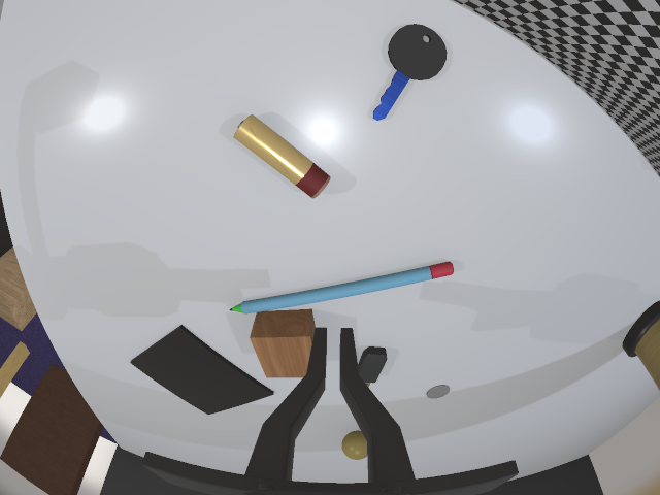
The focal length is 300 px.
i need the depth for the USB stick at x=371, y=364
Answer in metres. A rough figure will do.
about 0.22 metres
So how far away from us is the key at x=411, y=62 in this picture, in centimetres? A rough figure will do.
about 12 centimetres
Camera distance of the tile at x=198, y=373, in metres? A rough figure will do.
about 0.24 metres
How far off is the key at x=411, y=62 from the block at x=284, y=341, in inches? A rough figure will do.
about 7 inches
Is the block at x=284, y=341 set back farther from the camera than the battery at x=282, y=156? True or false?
true
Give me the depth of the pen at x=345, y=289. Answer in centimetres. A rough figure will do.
about 18 centimetres
